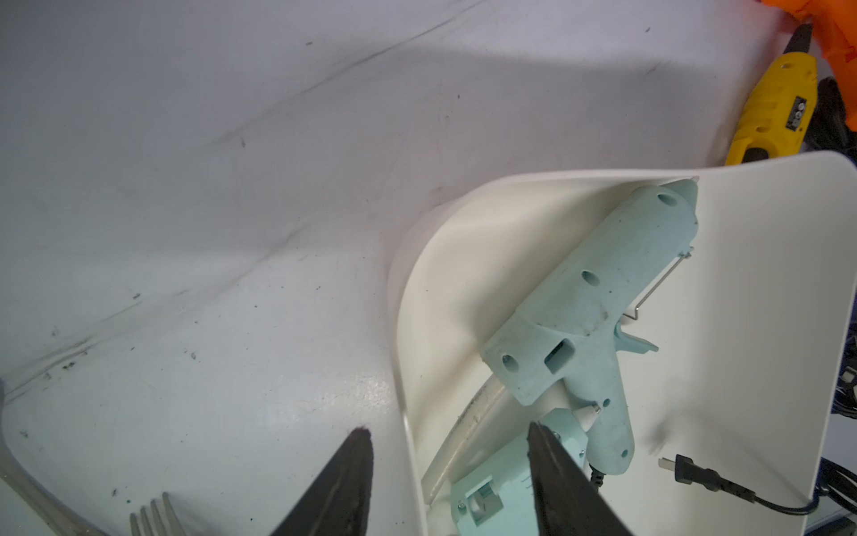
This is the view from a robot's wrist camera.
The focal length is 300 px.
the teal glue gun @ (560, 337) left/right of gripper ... right
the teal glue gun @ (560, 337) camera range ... 6 inches
